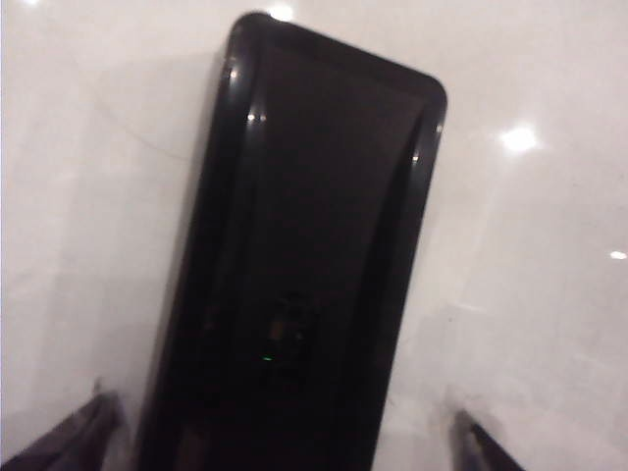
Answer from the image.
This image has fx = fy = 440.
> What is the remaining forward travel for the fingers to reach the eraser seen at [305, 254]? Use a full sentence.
The axial distance from the jaws to the eraser seen at [305, 254] is 0.9 inches.
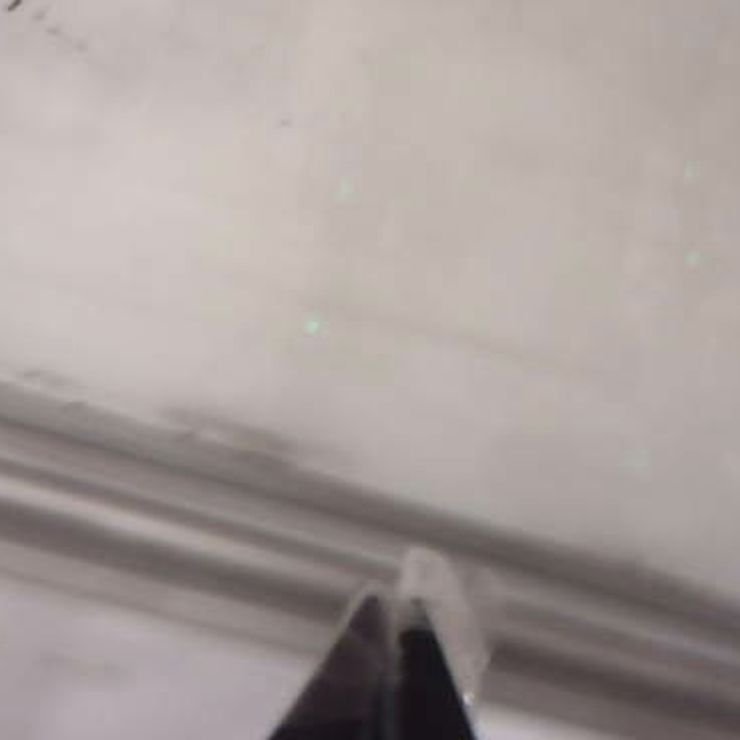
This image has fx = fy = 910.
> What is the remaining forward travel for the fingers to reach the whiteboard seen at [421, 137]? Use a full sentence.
The axial distance from the jaws to the whiteboard seen at [421, 137] is 12.5 inches.
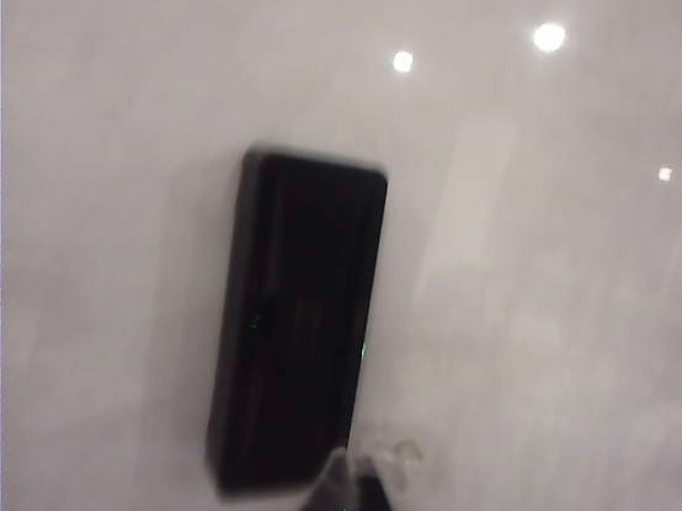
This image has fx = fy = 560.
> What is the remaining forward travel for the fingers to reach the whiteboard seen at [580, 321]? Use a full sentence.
The axial distance from the jaws to the whiteboard seen at [580, 321] is 7.0 inches.
